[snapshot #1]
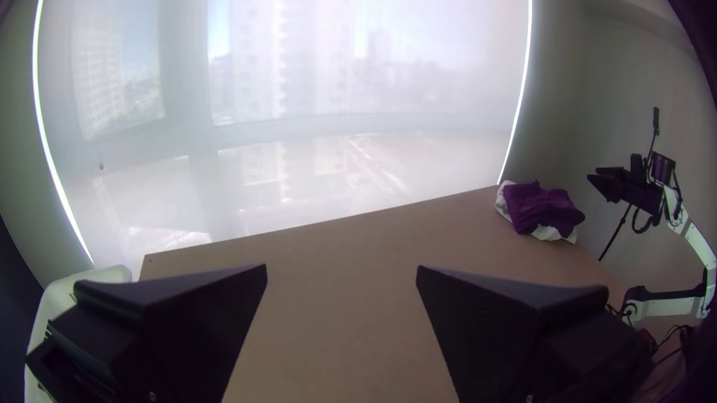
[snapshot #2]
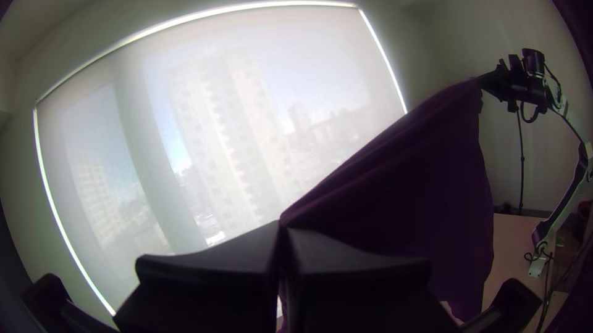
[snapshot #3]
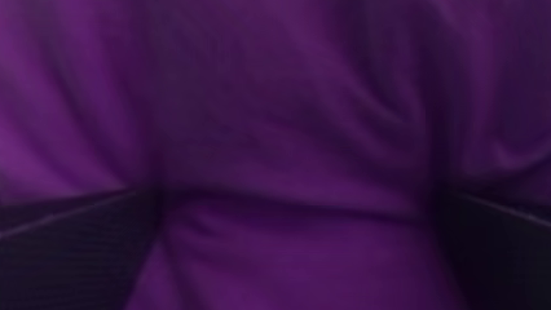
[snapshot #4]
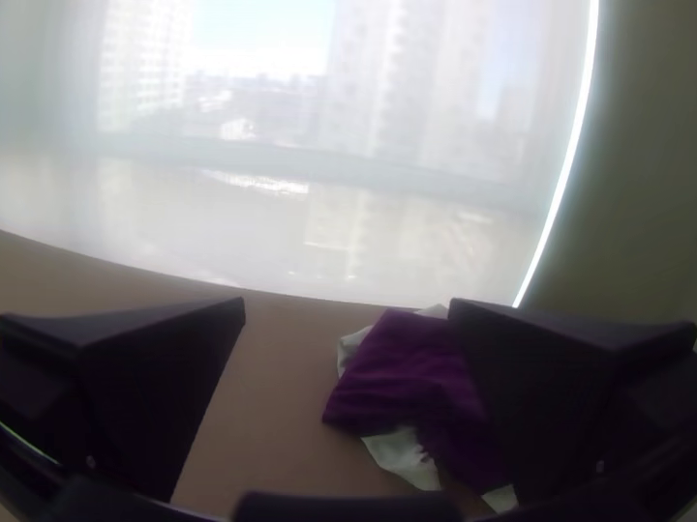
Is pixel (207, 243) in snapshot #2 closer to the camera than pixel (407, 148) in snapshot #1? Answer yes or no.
Yes.
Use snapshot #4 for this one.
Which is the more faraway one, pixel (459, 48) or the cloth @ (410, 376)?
Pixel (459, 48).
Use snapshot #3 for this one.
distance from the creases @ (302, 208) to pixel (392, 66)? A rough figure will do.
3 centimeters.
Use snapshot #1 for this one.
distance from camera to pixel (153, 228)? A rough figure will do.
70 centimeters.
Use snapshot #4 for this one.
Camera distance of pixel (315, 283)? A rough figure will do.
82 centimeters.
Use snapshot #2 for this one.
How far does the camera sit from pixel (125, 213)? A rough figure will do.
65 centimeters.
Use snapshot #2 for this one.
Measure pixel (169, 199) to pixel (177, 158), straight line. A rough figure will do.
16 centimeters.
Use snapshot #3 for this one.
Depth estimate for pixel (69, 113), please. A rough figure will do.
9 centimeters.
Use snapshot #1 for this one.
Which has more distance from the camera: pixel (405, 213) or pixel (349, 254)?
Pixel (405, 213).
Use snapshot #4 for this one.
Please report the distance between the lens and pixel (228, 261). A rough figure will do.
79 centimeters.
